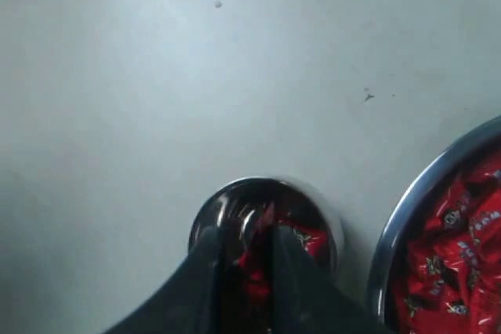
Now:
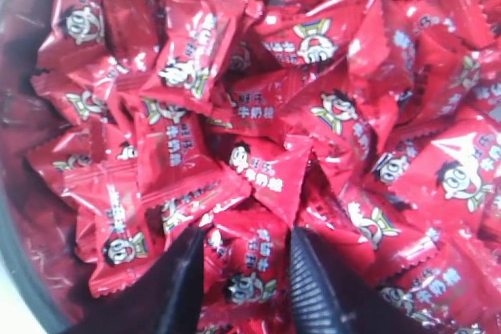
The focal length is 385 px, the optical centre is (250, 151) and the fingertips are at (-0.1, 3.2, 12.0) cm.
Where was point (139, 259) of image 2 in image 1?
out of view
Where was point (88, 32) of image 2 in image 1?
[453, 224]
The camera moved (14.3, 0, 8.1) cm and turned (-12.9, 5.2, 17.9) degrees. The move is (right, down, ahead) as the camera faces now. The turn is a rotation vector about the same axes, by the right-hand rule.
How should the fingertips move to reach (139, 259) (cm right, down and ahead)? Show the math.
Match in image 1: out of view, so can't triangulate
Estimated depth ~ 13.5 cm
Right of the camera = (x - centre x) * depth / focal length = (139 - 250) * 13.5 / 385 = -3.9 cm
Down from the camera = (y - centre y) * depth / focal length = (259 - 151) * 13.5 / 385 = 3.8 cm
Offset = (right, down, depth) - fingertips = (-3.9, 3.8, 13.5) - (-0.1, 3.2, 12.0) = (-3.8, 0.6, 1.5) cm
Would the fingertips close on that exact spot? maybe
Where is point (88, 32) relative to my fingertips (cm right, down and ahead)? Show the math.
Match in image 1: (453, 224)
Lens distortion: small
Corrected for the turn = (453, 224) rotated by (12.9, -5.2, -17.9) degrees = (410, 79)
Parallax in x = 410 - 88 = 322 px
Pixels from centre = 410 - 250 = 160 px
Depth = (focal length * move right - pixels from centre * move ahead) / parallax = (385 * 14.3 - 160 * 8.1) / 322 = (5505.5 - 1296) / 322 = 4209.5 / 322 = 13.1 cm
Right of the camera = (x - centre x) * depth / focal length = (88 - 250) * 13.1 / 385 = -5.5 cm
Down from the camera = (y - centre y) * depth / focal length = (32 - 151) * 13.1 / 385 = -4.0 cm
Offset = (right, down, depth) - fingertips = (-5.5, -4.0, 13.1) - (-0.1, 3.2, 12.0) = (-5.4, -7.2, 1.1) cm
Would the fingertips close on that exact spot? no
